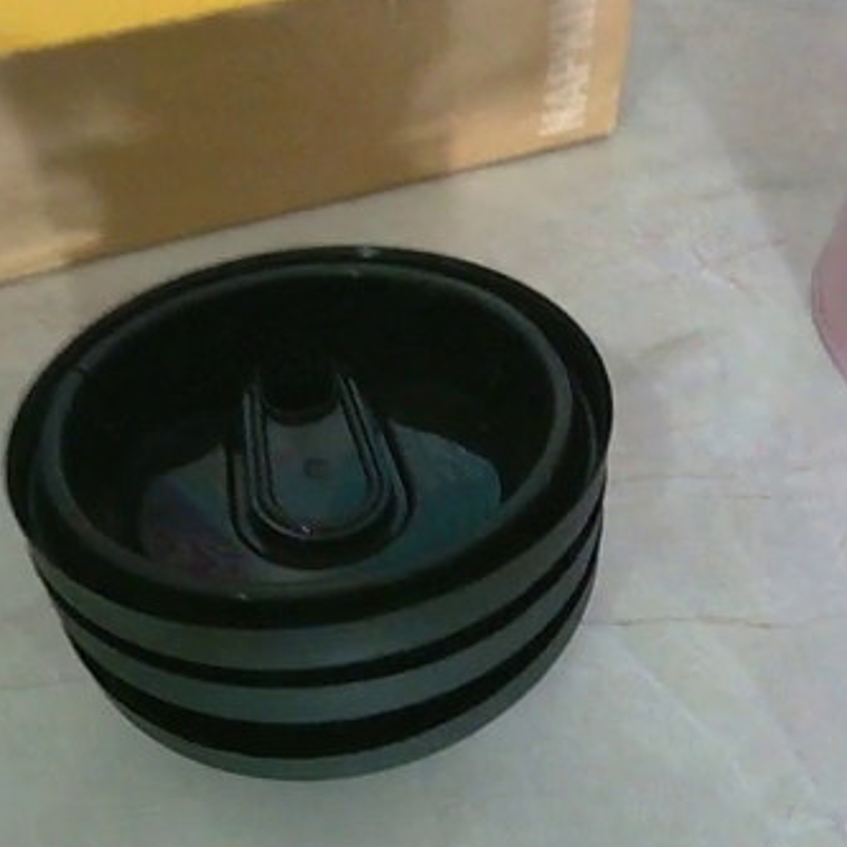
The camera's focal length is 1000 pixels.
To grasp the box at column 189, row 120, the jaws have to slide left.
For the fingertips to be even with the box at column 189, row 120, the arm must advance 160mm.
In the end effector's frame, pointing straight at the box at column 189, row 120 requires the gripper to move up.
